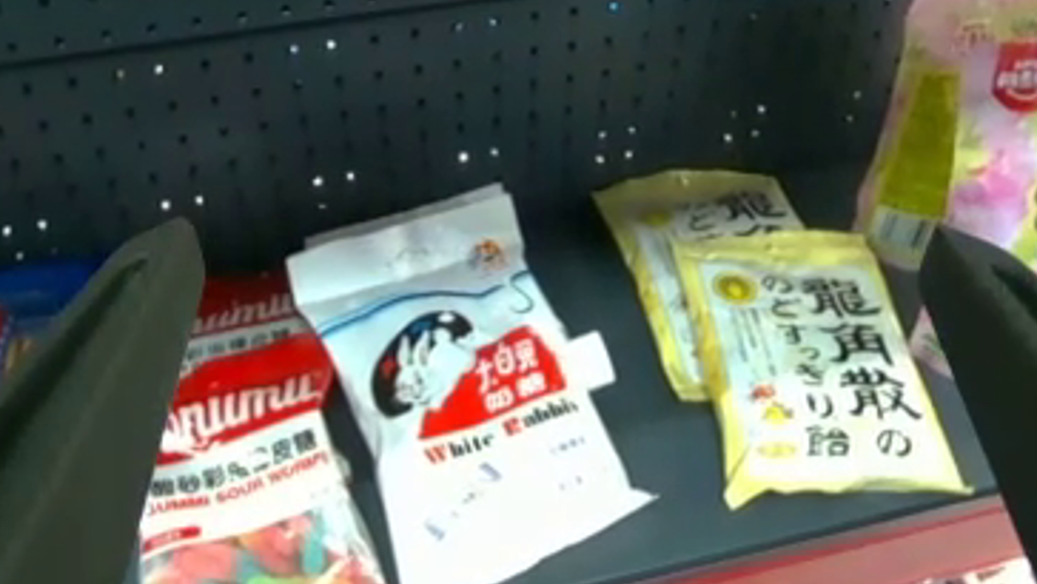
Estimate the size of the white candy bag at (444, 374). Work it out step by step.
Actual size ~ 21.2 cm
Opposite edges: (376, 232), (533, 561)
Apparent size = sqrt((533 - 376)**2 + (561 - 232)**2) = 365 px
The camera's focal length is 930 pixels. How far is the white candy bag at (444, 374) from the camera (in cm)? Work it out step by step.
Distance from the camera = focal length * actual size / apparent size = 930 * 21.2 / 365 = 54.0 cm
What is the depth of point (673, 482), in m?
0.514
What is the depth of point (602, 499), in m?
0.495
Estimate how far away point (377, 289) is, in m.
0.550
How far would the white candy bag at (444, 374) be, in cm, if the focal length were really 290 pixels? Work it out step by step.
Distance from the camera = focal length * actual size / apparent size = 290 * 21.2 / 365 = 16.8 cm
